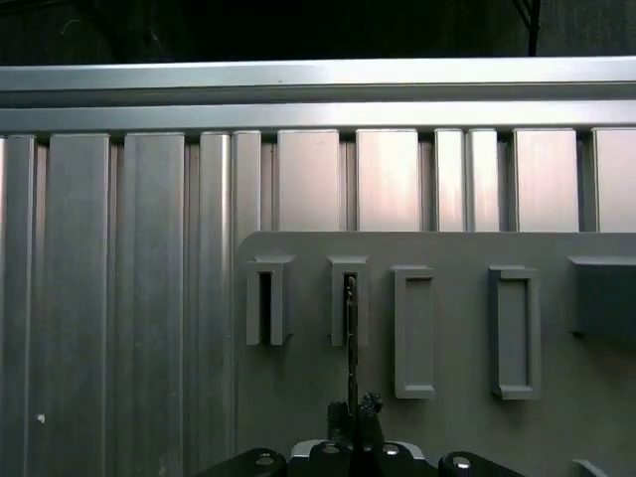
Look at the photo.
Looking at point (435, 143) and the ram at (351, 319), what sits nearer the lens is the ram at (351, 319).
The camera is separated from point (448, 331) by 19 cm.
The camera is separated from point (620, 257) by 19 cm.
The range from the camera to point (15, 311) is 20 cm.
The picture puts point (300, 239) at a depth of 19 cm.
Looking through the camera, point (415, 431) is about 19 cm away.
